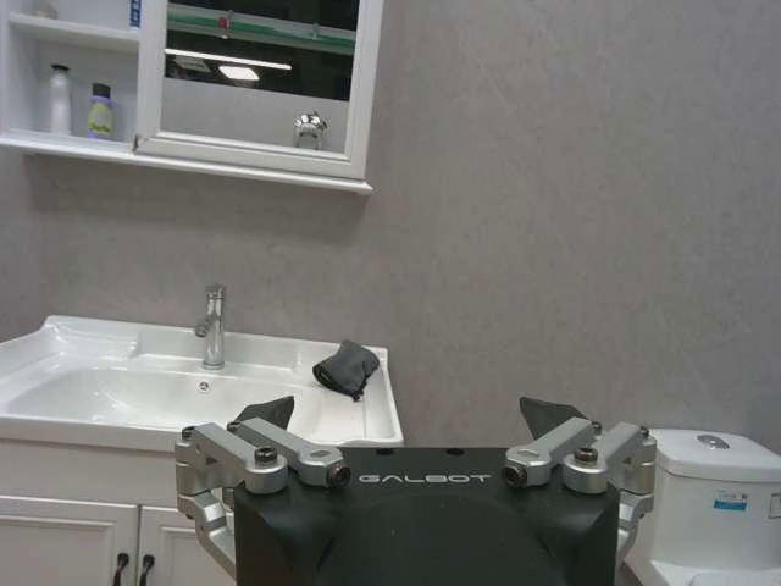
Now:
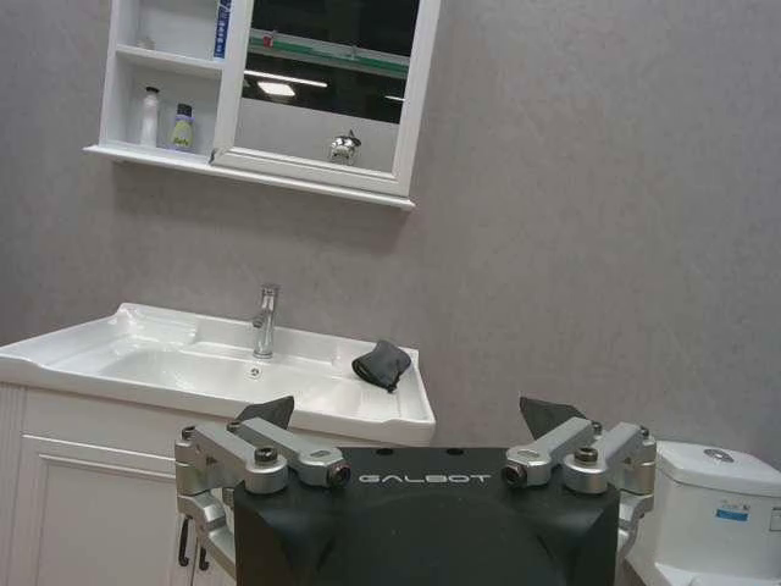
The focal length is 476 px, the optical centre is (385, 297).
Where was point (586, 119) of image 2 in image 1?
[558, 83]
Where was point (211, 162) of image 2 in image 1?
[135, 151]
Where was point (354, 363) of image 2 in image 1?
[315, 369]
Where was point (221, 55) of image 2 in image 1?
[137, 24]
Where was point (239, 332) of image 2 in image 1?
[186, 341]
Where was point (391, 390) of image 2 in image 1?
[356, 396]
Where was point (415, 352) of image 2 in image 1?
[384, 351]
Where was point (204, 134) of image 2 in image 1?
[127, 119]
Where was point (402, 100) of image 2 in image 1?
[351, 69]
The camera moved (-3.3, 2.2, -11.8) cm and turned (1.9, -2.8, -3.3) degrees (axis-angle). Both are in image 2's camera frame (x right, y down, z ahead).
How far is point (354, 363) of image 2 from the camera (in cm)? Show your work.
Match in image 1: (315, 369)
Lens distortion: small
With the camera's turn undone = (315, 369) rotated by (-1.9, 2.8, 3.3) degrees = (334, 381)
Disparity in x = 334 - 354 = -20 px
Pixels from centre = 334 - 385 = -51 px
Depth = (focal length × move right - pixels from centre × move ahead) / disparity = (476 × (-3.3) - (-51) × (-11.8)) / (-20) = (-1570.8 - 601.8) / (-20) = -2172.6 / (-20) = 108.6 cm
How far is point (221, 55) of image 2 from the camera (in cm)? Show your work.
Match in image 1: (137, 24)
Lens distortion: small
With the camera's turn undone = (137, 24) rotated by (-1.9, 2.8, 3.3) degrees = (185, 38)
Disparity in x = 185 - 221 = -36 px
Pixels from centre = 185 - 385 = -200 px
Depth = (focal length × move right - pixels from centre × move ahead) / disparity = (476 × (-3.3) - (-200) × (-11.8)) / (-36) = (-1570.8 - 2360) / (-36) = -3930.8 / (-36) = 109.2 cm
